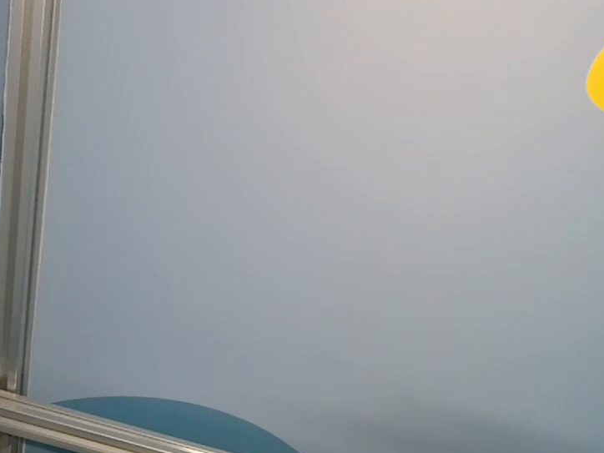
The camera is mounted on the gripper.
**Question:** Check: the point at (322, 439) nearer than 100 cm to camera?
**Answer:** yes

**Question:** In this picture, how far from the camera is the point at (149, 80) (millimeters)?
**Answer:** 539 mm

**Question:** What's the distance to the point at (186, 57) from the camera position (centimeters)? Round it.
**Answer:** 53 cm

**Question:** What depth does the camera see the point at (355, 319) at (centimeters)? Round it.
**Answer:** 58 cm

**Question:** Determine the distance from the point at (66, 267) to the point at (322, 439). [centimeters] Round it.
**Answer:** 33 cm

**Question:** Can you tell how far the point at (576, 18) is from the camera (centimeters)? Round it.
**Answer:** 52 cm

